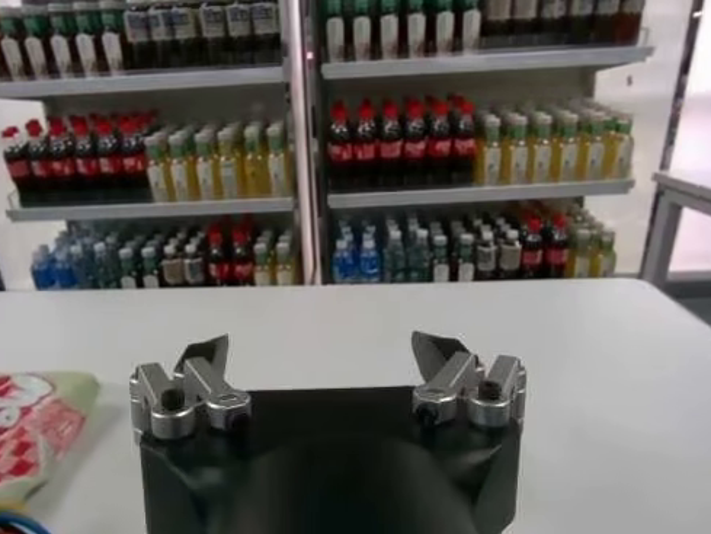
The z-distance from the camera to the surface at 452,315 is 0.56 m.
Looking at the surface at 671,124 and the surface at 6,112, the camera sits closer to the surface at 671,124.
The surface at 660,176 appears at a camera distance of 1.22 m.
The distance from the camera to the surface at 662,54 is 1.39 m.
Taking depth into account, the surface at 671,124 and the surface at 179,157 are 1.34 m apart.
